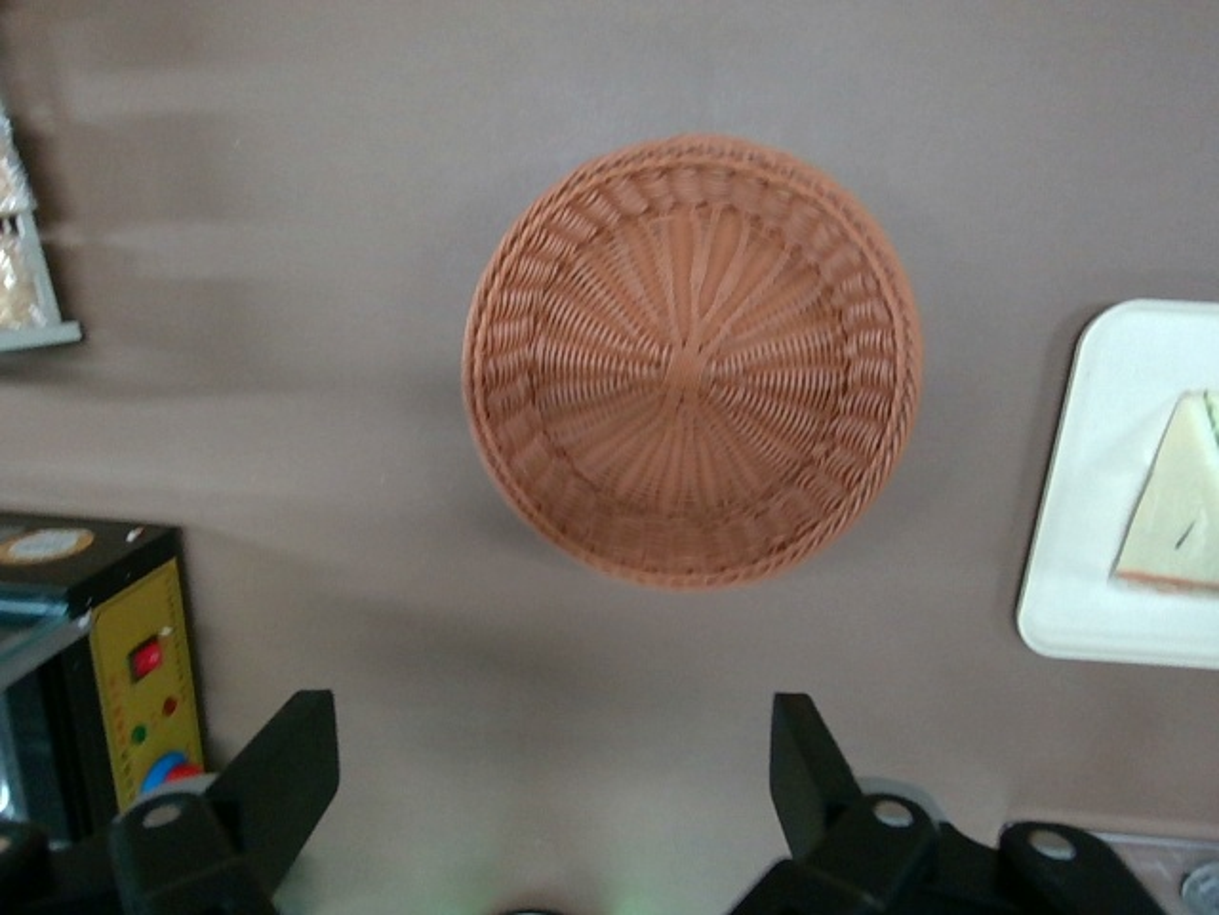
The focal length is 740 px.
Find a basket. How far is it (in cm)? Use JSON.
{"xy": [692, 366], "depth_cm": 51.5}
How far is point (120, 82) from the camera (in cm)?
50.2
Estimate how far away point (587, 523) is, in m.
0.530
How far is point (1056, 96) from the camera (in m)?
0.461
